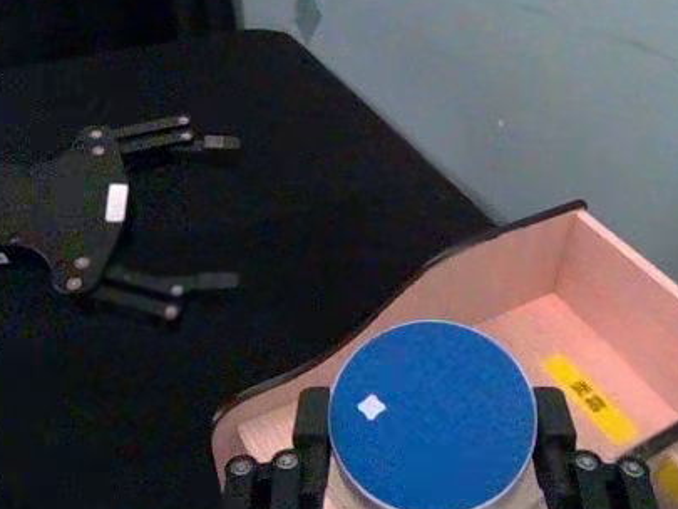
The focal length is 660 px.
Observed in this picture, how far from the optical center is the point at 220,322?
44.0 cm

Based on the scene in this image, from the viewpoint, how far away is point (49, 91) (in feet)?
2.193

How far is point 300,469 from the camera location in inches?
5.65

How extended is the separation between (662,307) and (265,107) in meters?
0.464

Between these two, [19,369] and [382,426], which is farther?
[19,369]

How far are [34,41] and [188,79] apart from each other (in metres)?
0.267

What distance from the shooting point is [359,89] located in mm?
674

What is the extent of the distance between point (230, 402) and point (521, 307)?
5.90 inches

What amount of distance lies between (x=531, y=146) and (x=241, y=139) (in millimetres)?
272

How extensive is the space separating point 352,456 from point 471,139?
0.409 m

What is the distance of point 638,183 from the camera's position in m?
0.378

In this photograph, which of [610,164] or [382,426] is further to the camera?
[610,164]

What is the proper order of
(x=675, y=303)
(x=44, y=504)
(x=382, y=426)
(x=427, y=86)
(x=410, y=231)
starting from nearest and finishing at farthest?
(x=382, y=426), (x=675, y=303), (x=44, y=504), (x=410, y=231), (x=427, y=86)

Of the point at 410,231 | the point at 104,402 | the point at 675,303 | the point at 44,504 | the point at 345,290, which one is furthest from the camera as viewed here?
the point at 410,231

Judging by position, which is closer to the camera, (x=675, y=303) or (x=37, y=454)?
(x=675, y=303)

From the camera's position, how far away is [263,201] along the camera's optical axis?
21.13 inches

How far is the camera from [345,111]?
64.9cm

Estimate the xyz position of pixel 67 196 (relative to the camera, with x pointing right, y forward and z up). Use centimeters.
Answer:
(-12.3, 31.0, 2.7)

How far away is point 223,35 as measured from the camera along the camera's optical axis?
2.553 ft

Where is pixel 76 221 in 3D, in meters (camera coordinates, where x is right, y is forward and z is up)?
(-0.116, 0.305, 0.015)

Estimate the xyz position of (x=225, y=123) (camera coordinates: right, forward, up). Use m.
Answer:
(-0.107, 0.629, 0.125)

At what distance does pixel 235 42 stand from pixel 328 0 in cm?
14.3

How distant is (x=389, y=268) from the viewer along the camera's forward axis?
48.1cm
